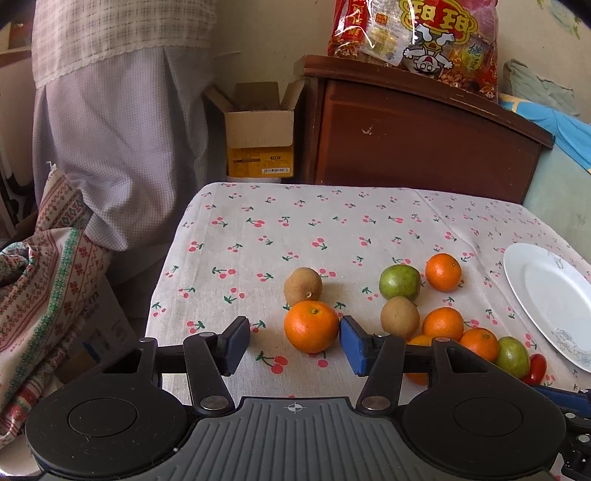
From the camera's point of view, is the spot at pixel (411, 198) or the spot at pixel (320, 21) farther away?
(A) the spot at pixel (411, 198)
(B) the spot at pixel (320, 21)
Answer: B
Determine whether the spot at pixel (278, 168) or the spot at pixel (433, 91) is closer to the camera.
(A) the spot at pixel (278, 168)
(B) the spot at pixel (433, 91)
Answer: B
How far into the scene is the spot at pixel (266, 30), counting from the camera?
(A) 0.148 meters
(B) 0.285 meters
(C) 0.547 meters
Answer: C
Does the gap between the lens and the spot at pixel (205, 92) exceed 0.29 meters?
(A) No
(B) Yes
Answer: B
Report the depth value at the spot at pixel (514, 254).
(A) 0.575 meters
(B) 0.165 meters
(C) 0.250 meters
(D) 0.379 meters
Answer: C
